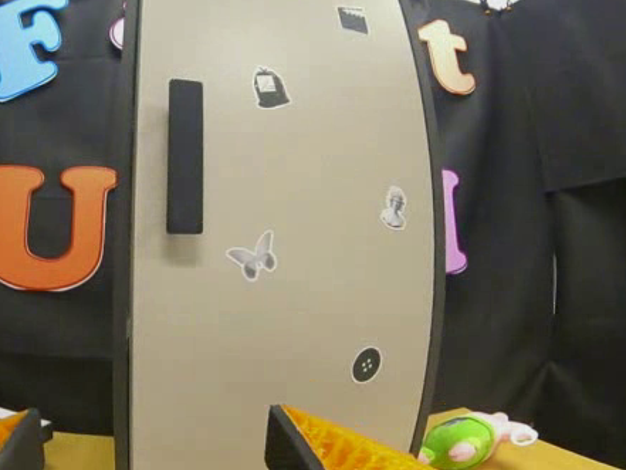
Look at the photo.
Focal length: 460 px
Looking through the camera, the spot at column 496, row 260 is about 119.2 centimeters away.
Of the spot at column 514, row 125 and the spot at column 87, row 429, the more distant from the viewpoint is the spot at column 514, row 125.
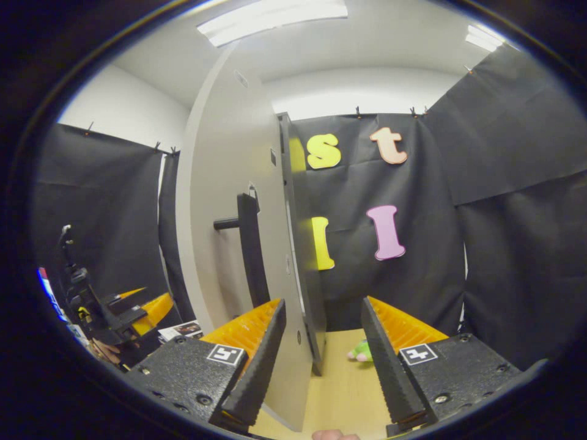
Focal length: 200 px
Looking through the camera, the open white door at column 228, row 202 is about 18.9 centimeters away.
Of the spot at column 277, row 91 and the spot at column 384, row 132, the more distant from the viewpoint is the spot at column 277, row 91.
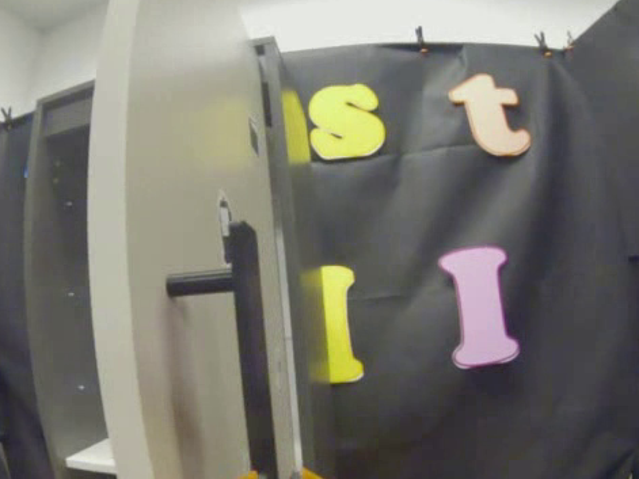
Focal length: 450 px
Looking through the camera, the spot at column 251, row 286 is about 14.4 centimeters away.
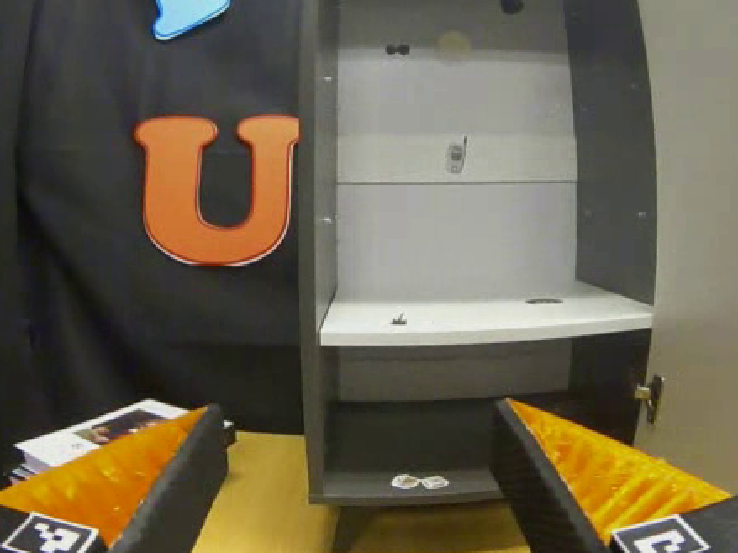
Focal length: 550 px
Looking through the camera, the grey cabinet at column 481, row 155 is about 74.5 centimeters away.
